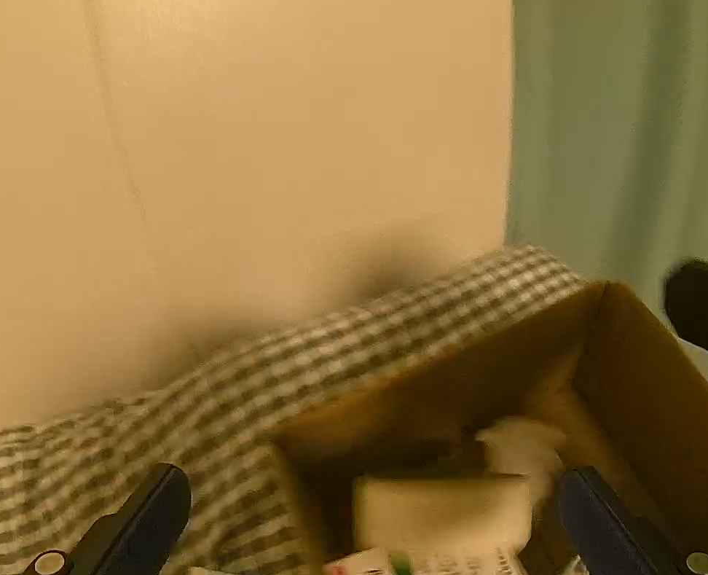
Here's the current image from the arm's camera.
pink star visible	No
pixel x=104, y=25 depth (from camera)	0.225 m
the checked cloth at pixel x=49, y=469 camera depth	0.285 m
